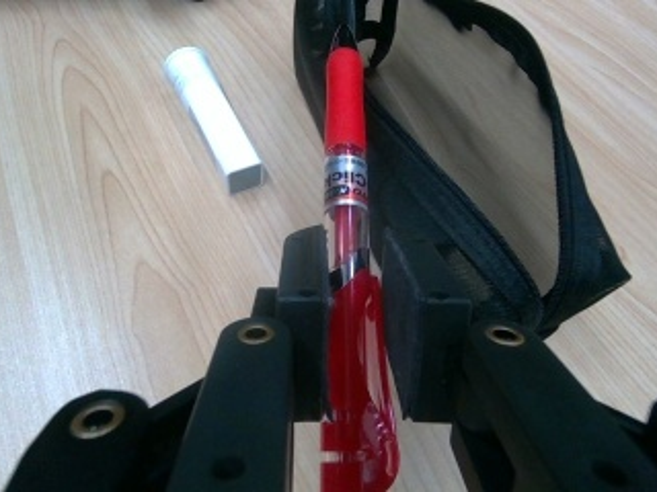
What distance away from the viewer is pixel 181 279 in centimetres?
20.0

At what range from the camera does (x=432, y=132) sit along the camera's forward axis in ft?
0.89

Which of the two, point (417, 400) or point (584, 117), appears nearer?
point (417, 400)

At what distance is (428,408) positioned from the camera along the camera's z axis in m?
0.08

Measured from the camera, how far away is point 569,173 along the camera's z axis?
0.16 m

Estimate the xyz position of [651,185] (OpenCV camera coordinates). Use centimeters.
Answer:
(19.1, -3.6, 27.0)

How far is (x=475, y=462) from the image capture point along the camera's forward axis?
6.8 cm

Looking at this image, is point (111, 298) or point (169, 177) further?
point (169, 177)

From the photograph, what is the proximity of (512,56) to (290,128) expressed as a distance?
0.12 m

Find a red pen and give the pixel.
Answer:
[343,132]

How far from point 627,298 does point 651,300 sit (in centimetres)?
1.3

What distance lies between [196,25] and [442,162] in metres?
0.19

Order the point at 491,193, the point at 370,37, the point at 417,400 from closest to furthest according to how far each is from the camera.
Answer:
the point at 417,400, the point at 491,193, the point at 370,37

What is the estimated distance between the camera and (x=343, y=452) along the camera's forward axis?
0.289ft

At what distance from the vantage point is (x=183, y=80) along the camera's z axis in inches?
9.32

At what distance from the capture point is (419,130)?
0.27 metres

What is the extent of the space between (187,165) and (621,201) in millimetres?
243

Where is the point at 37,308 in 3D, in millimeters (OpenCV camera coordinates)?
(-124, 27, 185)
